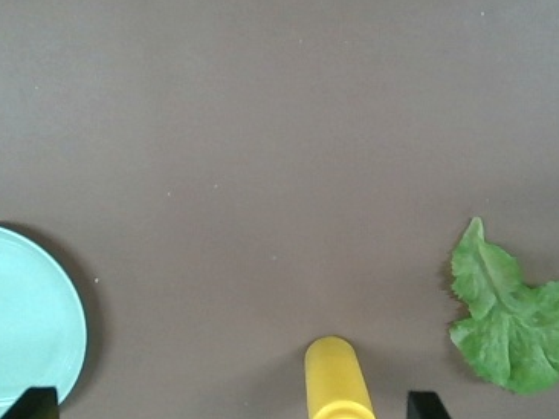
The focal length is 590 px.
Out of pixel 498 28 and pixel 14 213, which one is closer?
pixel 498 28

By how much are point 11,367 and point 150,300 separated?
0.15 m

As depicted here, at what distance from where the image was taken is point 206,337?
554 mm

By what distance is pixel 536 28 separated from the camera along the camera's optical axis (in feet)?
1.66

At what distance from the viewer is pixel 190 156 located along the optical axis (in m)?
0.53

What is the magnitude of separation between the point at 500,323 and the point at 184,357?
291 mm

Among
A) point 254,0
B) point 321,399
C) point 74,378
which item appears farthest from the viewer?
point 74,378

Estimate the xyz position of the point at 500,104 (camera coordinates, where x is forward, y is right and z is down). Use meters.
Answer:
(0.516, 0.194, -0.092)

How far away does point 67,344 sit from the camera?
1.790 feet

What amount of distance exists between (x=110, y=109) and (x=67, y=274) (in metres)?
0.16

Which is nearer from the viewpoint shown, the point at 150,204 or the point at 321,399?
the point at 321,399

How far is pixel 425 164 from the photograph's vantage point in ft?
1.72

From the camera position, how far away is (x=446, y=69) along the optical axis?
1.679 ft

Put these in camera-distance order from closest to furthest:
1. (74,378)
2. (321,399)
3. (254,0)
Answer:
(321,399) < (254,0) < (74,378)

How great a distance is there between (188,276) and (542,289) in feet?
1.05

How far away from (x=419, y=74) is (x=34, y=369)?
0.44 metres

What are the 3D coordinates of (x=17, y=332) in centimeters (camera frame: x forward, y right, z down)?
(54.9, -24.3, 11.4)

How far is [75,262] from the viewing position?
1.786 feet

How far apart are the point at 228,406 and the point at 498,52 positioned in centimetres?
40.5

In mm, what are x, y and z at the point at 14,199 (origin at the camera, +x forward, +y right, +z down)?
(536, -241, -9)

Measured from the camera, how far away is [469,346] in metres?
0.54

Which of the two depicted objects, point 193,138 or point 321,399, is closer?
point 321,399

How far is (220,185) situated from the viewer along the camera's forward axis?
1.743 feet
